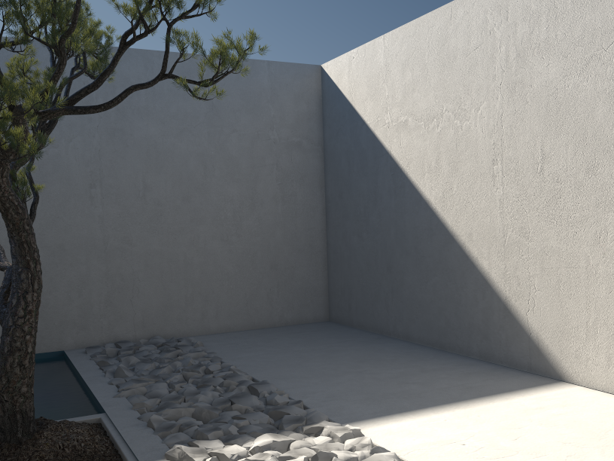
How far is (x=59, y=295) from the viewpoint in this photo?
6.06 m

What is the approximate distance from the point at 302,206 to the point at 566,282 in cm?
342

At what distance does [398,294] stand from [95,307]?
9.13 feet

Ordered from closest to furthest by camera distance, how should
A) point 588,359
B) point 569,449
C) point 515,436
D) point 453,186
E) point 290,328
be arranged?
point 569,449, point 515,436, point 588,359, point 453,186, point 290,328

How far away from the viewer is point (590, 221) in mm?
4026

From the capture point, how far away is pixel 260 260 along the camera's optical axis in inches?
271

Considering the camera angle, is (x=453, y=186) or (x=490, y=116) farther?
(x=453, y=186)

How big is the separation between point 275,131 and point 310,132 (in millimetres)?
407

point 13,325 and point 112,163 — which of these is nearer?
point 13,325

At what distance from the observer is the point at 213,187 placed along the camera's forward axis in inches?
263

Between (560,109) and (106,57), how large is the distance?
2.84 meters

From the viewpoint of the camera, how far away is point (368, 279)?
6.45 meters

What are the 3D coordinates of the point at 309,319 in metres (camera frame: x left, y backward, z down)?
(-0.03, -7.14, 0.95)

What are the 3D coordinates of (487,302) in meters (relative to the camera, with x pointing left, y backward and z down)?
(-1.35, -4.90, 0.54)

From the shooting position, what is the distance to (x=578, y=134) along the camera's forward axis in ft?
13.4

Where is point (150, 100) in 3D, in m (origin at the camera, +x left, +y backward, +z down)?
(1.47, -6.42, -1.23)

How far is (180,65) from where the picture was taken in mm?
6546

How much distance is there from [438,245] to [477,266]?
0.50 metres

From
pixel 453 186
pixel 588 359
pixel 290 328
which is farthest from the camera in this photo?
pixel 290 328

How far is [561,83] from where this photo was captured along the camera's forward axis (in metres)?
4.20

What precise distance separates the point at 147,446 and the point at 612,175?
300 cm

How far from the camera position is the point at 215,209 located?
6690 mm
